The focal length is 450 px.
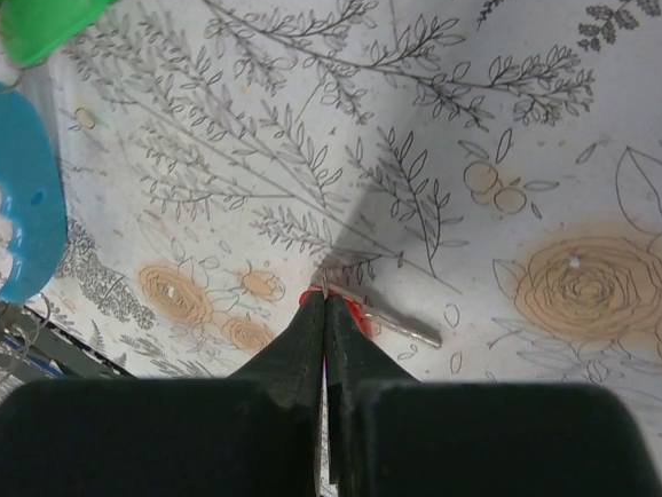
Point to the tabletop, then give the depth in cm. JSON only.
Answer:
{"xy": [530, 126], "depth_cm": 10.9}

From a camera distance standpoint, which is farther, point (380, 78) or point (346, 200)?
point (346, 200)

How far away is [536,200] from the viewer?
0.392 ft

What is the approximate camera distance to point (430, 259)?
5.68 inches

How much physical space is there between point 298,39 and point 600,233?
95 millimetres

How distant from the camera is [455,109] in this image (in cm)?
11.3

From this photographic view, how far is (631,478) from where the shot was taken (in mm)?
30

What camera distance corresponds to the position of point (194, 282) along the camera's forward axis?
199 millimetres

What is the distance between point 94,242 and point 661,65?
0.217 metres

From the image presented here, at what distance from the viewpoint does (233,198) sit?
15.9 centimetres

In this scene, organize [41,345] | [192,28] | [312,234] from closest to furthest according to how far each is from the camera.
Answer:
1. [192,28]
2. [312,234]
3. [41,345]

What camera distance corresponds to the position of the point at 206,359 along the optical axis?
23.6 cm

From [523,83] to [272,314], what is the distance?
131 millimetres

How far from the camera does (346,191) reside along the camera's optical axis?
0.140 meters

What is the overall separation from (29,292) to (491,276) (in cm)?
19.7

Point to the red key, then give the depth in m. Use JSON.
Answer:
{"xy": [402, 326], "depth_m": 0.167}

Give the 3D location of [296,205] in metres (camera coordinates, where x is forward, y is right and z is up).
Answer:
(0.151, -0.012, 0.014)

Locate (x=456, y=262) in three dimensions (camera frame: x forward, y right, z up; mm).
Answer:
(141, 39, -4)

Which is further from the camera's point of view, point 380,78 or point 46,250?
point 46,250
